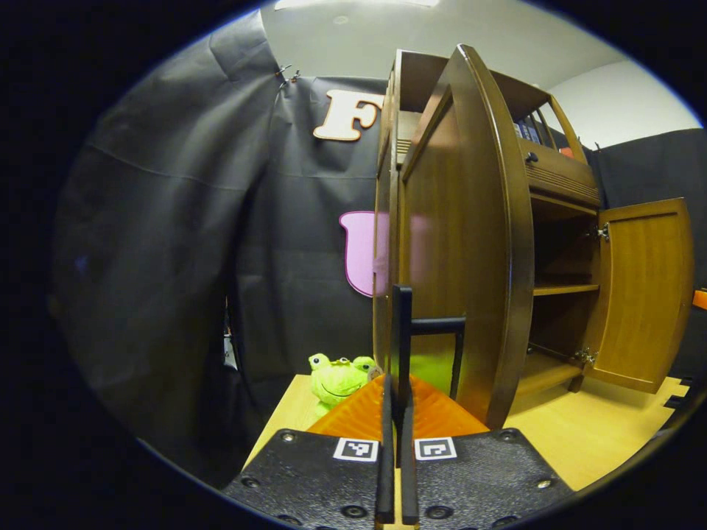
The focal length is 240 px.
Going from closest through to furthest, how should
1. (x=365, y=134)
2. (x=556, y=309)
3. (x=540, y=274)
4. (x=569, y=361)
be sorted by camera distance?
(x=569, y=361) → (x=556, y=309) → (x=540, y=274) → (x=365, y=134)

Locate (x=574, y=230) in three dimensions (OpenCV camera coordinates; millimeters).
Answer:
(538, -106, 384)

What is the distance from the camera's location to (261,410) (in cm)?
48.9

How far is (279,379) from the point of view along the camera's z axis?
0.564 meters

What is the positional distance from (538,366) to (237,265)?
794 mm

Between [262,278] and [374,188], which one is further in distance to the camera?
[374,188]

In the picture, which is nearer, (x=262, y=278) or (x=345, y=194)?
(x=262, y=278)

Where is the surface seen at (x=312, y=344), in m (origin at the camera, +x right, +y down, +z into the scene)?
(-0.120, 0.245, 0.614)

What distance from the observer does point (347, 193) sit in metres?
0.634

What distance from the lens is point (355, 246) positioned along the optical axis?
2.067ft

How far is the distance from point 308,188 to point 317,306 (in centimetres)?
36.3

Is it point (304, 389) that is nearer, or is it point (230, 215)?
point (230, 215)

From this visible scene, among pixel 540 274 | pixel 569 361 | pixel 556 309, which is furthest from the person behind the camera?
pixel 540 274

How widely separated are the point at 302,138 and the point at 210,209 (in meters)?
0.422

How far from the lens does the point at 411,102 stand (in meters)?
0.579

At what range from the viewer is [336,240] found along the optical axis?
2.055 ft

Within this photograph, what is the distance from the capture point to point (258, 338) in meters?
0.534

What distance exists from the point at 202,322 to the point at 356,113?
30.99 inches

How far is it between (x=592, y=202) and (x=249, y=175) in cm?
76.6

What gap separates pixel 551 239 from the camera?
478 millimetres

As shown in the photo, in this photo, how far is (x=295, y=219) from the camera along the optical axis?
60.5cm

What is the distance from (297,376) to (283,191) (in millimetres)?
593

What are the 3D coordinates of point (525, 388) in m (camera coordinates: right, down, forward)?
(0.349, 0.304, 0.333)
